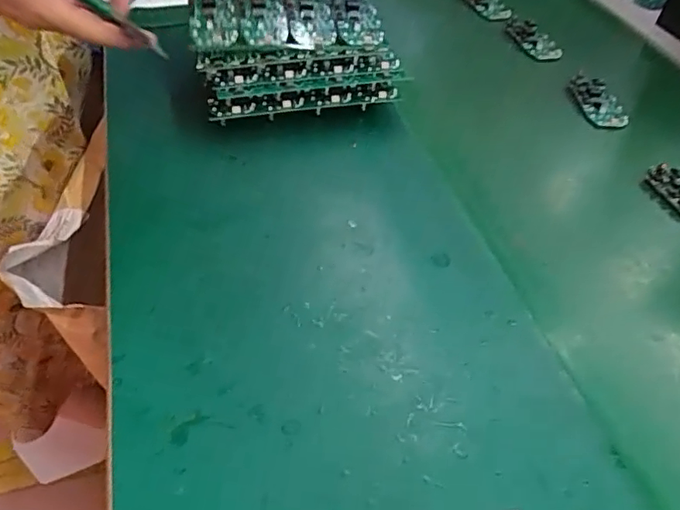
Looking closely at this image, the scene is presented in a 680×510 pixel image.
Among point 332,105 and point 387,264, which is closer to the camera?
point 387,264

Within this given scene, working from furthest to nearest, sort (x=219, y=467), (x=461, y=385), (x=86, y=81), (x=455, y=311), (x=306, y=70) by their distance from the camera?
(x=86, y=81), (x=306, y=70), (x=455, y=311), (x=461, y=385), (x=219, y=467)

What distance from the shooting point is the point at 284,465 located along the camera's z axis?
1.085ft

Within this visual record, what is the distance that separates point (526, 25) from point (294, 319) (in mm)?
565

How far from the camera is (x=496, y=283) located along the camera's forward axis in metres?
0.44

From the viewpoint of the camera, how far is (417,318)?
40.7 cm

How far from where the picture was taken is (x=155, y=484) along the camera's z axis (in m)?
0.32

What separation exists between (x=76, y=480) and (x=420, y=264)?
93.6 centimetres

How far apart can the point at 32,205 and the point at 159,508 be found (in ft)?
1.51

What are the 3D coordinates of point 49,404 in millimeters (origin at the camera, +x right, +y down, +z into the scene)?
(-467, 239, 889)

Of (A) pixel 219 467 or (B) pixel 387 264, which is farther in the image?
(B) pixel 387 264

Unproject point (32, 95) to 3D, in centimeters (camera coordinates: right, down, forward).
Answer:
(-32.6, -16.8, 59.0)

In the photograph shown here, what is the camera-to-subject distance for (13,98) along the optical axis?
1.893 feet

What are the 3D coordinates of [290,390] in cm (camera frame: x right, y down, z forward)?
(-3.2, 8.8, 36.3)

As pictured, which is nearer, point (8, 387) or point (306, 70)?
point (306, 70)

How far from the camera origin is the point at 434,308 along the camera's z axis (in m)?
0.42

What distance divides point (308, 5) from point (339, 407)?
415 mm

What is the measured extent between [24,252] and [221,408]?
360 millimetres

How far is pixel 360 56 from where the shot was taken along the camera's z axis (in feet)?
1.80

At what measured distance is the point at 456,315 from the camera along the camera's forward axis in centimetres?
41.4

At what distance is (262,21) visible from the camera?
552 millimetres

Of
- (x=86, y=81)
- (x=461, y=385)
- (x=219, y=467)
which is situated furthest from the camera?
(x=86, y=81)

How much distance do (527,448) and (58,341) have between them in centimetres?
70.7
